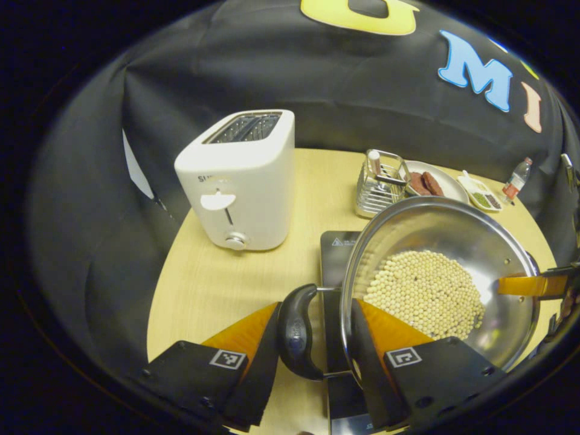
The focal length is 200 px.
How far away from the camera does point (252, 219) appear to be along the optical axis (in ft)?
0.761

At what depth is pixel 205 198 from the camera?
198 millimetres

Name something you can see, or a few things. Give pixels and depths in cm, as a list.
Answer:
- white toaster (238, 177): 17.8 cm
- induction cooktop (338, 247): 23.6 cm

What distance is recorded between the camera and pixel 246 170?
171 millimetres

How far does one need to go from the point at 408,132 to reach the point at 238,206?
1.702ft

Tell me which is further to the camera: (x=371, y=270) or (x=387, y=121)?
(x=387, y=121)

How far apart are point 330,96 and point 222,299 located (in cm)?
52.7

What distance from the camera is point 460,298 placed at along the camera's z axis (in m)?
0.150

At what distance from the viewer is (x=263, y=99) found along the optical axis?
1.306 ft

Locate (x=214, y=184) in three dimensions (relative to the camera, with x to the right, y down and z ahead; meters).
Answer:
(-0.078, -0.038, 0.185)

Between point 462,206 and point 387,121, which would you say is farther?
point 387,121

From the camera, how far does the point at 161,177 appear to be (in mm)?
584

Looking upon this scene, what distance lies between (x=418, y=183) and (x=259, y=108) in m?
0.438

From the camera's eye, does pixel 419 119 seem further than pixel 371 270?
Yes

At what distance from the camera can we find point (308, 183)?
1.325 feet

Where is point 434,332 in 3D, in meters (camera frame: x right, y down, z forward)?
(0.152, 0.146, 0.129)

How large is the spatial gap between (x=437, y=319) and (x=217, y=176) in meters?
0.296

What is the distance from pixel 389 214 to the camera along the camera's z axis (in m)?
0.172
